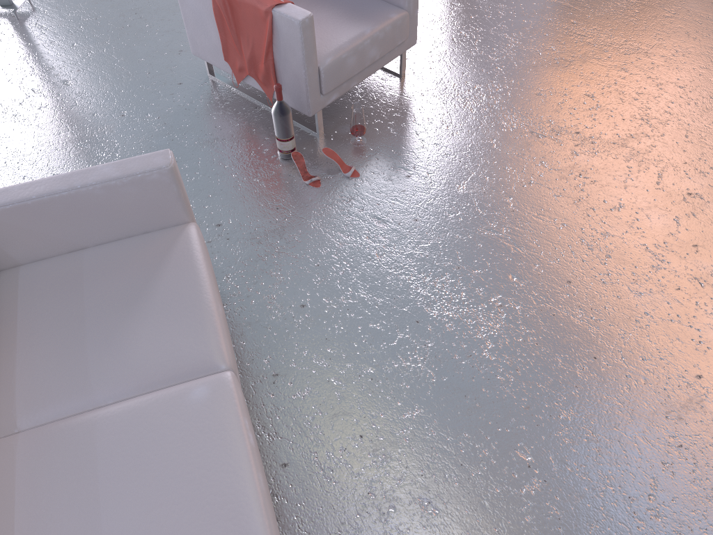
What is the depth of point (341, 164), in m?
3.220
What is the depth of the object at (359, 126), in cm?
334.6
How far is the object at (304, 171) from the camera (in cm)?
322.9
